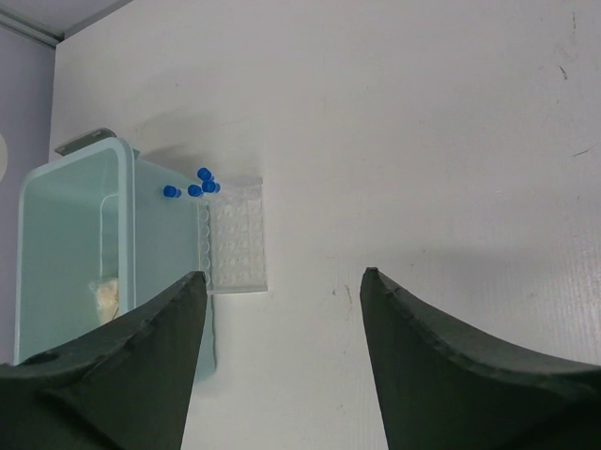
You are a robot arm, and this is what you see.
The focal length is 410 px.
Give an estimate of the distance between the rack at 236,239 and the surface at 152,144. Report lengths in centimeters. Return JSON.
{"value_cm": 22.0}
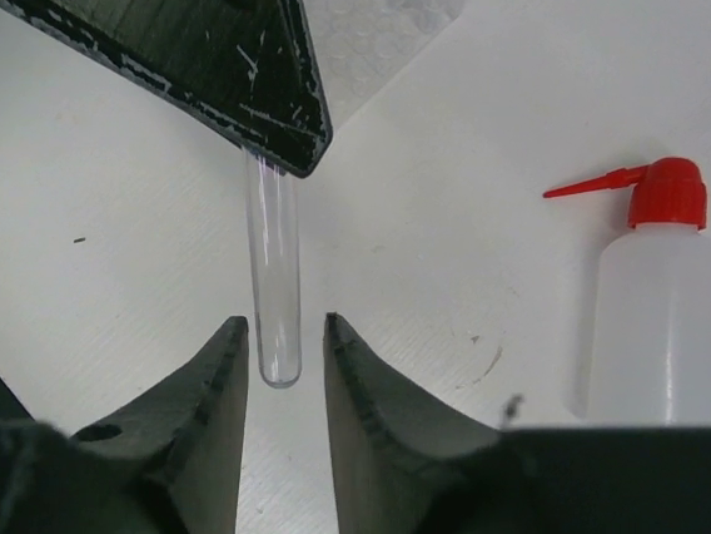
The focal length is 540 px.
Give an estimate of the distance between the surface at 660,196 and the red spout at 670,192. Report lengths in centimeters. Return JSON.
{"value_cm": 0.5}
